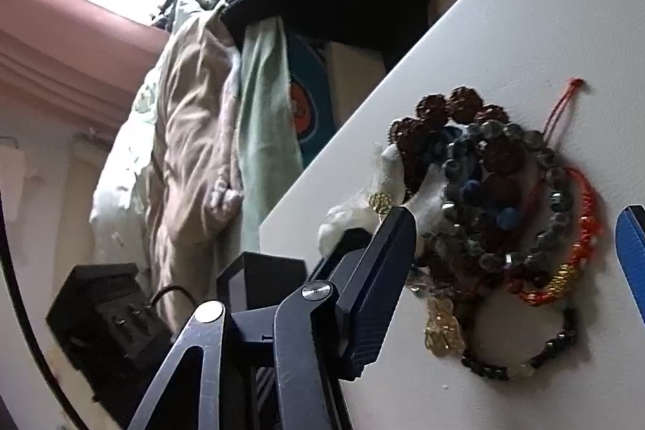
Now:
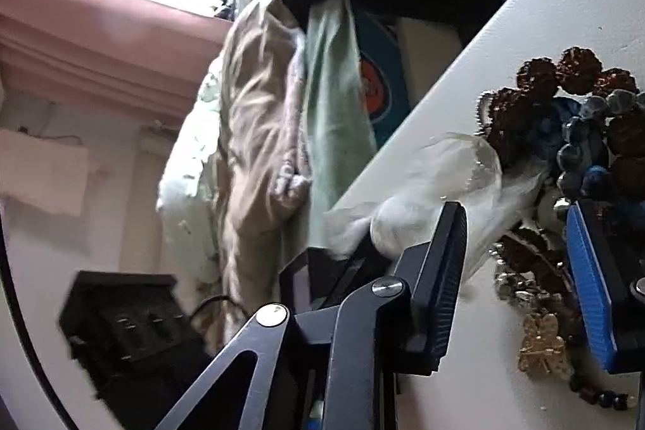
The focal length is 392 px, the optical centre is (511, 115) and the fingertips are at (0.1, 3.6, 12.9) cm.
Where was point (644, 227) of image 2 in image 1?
[508, 228]
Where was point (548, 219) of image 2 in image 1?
[438, 220]
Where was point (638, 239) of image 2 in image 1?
[503, 236]
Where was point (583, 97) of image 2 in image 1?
[466, 126]
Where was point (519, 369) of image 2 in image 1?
[425, 346]
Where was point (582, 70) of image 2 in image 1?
[466, 105]
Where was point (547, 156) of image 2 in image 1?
[437, 172]
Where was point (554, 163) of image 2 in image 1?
[442, 177]
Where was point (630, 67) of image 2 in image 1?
[506, 103]
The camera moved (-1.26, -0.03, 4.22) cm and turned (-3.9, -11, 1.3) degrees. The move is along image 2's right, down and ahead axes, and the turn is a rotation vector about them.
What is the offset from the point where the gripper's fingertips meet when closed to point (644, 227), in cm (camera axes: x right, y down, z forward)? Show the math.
Same point in image 1: (508, 228)
Lens distortion: too large to triangulate
Estimated depth ~ 12.4 cm
Right of the camera ~ 4.5 cm
Down from the camera ~ 3.8 cm
From the fingertips = (right, down, depth) - fingertips = (4.5, 3.8, 12.4) - (0.1, 3.6, 12.9) = (4.4, 0.2, -0.5) cm
Would the fingertips close on that exact spot? maybe
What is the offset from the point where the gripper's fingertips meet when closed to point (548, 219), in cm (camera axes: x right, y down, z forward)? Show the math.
Same point in image 1: (438, 220)
Lens distortion: too large to triangulate
Estimated depth ~ 14.2 cm
Right of the camera = (x - centre x) * depth / focal length = (548 - 511) * 14.2 / 392 = 1.3 cm
Down from the camera = (y - centre y) * depth / focal length = (219 - 115) * 14.2 / 392 = 3.8 cm
From the fingertips = (right, down, depth) - fingertips = (1.3, 3.8, 14.2) - (0.1, 3.6, 12.9) = (1.2, 0.2, 1.3) cm
Would the fingertips close on that exact spot? maybe
